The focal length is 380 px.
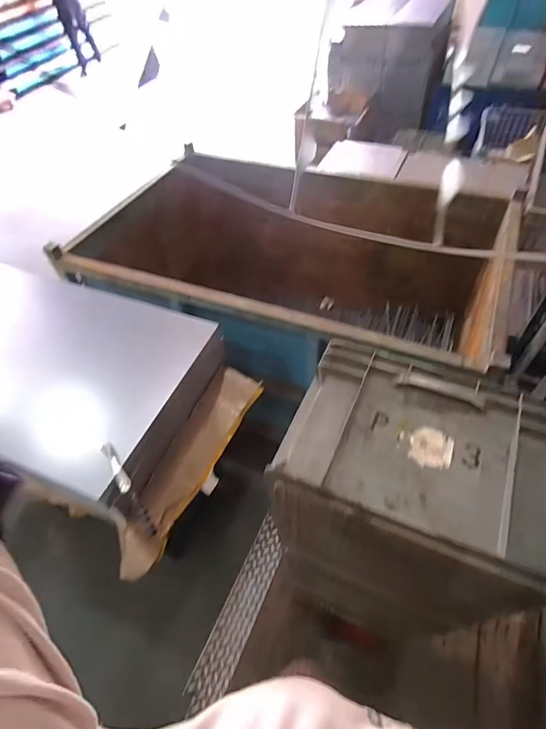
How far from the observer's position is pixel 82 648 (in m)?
0.998

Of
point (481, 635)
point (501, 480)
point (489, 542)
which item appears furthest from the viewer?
point (481, 635)

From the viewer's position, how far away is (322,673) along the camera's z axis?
109.7 cm

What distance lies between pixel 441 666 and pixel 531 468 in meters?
0.944

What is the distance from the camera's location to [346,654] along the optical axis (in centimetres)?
110.8

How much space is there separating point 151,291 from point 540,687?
1801 mm

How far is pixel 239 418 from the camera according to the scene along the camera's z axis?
4.520 ft

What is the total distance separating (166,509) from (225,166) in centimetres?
179.6

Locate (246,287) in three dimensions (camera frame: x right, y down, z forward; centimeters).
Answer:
(-16.4, -46.8, 240.1)

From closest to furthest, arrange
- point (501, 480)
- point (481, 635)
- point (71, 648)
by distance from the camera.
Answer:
point (501, 480) → point (71, 648) → point (481, 635)

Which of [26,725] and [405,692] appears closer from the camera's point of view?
[26,725]

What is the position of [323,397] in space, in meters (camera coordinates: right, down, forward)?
(0.081, 0.054, 0.614)

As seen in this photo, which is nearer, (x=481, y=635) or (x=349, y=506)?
(x=349, y=506)

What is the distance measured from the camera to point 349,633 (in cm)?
112.8

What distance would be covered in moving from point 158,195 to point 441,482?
1.941m

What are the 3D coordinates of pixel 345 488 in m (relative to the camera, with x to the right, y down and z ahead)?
(0.098, 0.168, 0.507)

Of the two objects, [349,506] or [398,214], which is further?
[398,214]

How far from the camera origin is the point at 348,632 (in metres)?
1.129

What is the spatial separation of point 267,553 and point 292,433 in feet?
1.510

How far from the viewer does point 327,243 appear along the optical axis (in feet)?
7.518

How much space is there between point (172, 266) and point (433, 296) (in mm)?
1446

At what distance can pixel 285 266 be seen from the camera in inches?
93.31

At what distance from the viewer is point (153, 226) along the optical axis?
201.0 cm
